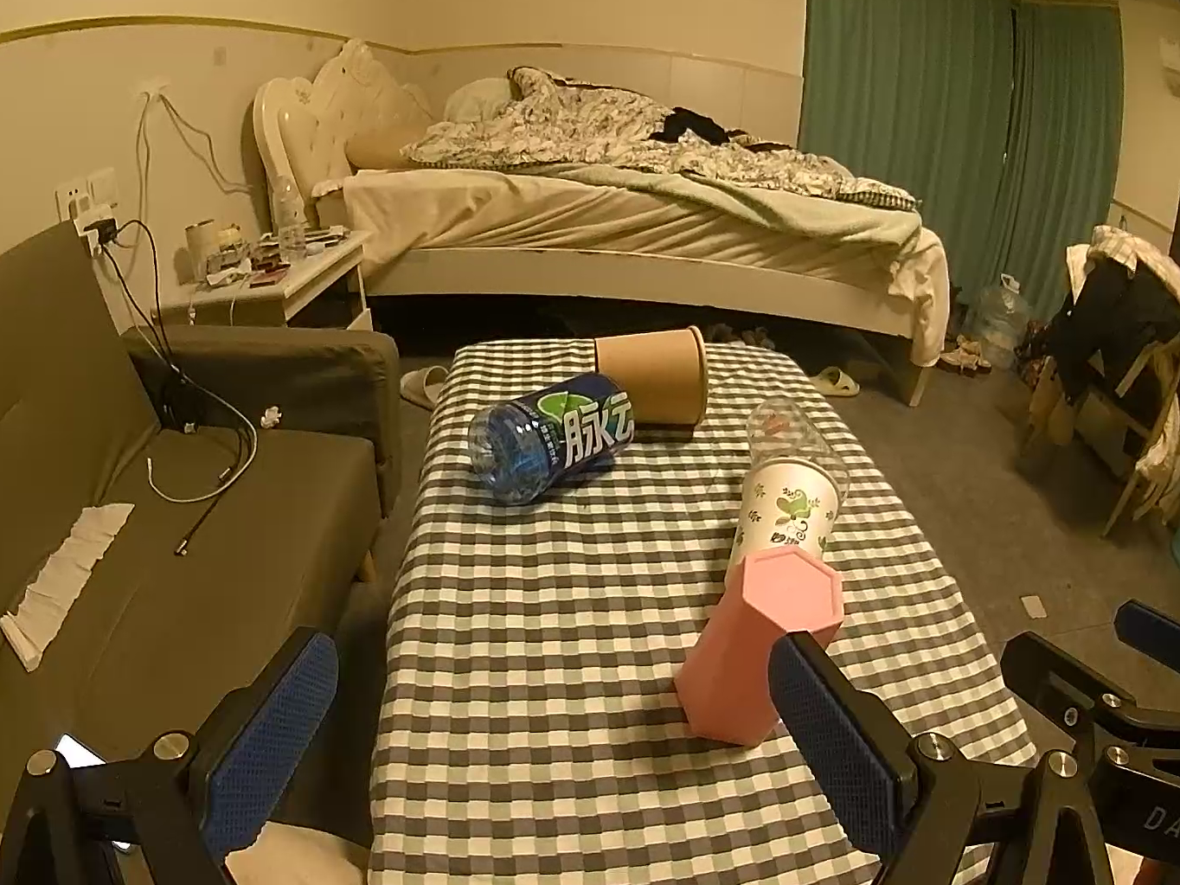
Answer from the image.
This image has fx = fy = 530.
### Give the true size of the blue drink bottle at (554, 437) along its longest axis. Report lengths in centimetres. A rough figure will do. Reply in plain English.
At its longest, the blue drink bottle at (554, 437) measures roughly 13 centimetres.

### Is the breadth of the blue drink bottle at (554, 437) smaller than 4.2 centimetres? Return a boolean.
False

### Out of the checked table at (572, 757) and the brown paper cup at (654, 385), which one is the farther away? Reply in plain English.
Of the checked table at (572, 757) and the brown paper cup at (654, 385), the one farther from the camera is the brown paper cup.

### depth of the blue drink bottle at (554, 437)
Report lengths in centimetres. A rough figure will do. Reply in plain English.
From where the picture was taken, the blue drink bottle at (554, 437) is about 36 centimetres away.

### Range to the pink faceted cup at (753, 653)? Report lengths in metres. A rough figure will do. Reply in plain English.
The pink faceted cup at (753, 653) is at a depth of 0.21 metres.

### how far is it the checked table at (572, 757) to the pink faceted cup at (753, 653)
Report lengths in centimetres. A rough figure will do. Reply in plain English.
The actual distance between the checked table at (572, 757) and the pink faceted cup at (753, 653) is close to 10 centimetres.

